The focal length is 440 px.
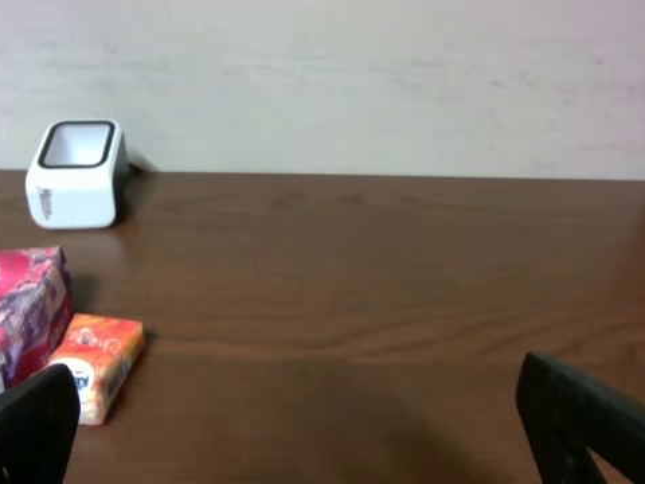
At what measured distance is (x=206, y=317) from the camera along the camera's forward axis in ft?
1.128

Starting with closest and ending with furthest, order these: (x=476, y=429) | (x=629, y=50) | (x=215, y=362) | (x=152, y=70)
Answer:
(x=476, y=429), (x=215, y=362), (x=152, y=70), (x=629, y=50)

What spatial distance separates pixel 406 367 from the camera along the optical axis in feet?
1.029

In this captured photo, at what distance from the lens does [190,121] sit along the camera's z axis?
54.8 centimetres

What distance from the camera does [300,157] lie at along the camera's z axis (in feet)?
1.924

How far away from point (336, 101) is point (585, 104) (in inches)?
12.61

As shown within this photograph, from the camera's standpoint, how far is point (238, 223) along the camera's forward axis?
474 millimetres

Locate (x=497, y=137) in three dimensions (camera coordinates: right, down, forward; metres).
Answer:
(0.232, -0.139, 0.596)

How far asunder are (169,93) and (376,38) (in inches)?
10.23

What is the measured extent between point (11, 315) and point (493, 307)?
1.172 ft

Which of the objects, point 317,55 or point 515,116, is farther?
point 515,116

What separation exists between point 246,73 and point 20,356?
1.310 feet

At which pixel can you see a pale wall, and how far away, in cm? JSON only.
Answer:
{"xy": [401, 81], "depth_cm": 54.6}

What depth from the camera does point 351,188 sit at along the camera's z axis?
565 millimetres

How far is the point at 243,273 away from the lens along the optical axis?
39.7 centimetres

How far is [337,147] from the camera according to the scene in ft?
1.913

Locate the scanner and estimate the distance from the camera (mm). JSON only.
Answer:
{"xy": [75, 174], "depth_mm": 416}

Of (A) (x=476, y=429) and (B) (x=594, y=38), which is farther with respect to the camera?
(B) (x=594, y=38)

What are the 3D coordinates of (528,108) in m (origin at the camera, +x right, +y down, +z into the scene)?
(0.264, -0.172, 0.578)
